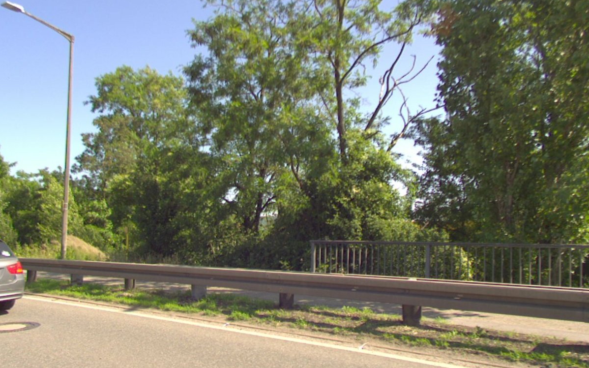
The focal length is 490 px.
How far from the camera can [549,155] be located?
27.5ft

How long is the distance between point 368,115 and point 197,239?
5.87m

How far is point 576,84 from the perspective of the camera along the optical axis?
800 cm

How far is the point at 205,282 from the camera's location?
7999mm

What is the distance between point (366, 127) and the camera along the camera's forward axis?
42.0ft

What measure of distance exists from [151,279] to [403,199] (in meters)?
6.04

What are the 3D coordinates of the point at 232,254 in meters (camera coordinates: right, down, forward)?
(-1.68, 1.85, 13.08)

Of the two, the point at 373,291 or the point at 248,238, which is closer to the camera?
the point at 373,291

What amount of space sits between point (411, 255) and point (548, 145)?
2.98 meters

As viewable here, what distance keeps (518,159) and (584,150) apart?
0.91 meters

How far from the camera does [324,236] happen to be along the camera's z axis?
1212 cm

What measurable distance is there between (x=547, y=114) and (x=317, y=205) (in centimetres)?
530

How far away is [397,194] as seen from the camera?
11.7 meters

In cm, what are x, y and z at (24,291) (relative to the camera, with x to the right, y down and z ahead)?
(-395, 152, 674)

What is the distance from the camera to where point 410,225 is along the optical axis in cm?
1203

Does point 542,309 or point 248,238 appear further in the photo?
point 248,238

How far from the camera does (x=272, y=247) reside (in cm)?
1297

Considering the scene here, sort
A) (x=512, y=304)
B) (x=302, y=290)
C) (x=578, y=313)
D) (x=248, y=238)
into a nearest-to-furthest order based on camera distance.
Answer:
(x=578, y=313) → (x=512, y=304) → (x=302, y=290) → (x=248, y=238)

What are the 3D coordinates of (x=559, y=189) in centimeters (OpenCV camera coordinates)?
(415, 10, 823)

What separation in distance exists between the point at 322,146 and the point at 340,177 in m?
1.72

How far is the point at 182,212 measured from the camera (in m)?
14.9

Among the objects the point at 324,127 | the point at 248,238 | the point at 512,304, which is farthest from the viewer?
the point at 248,238

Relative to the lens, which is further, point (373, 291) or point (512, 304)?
point (373, 291)
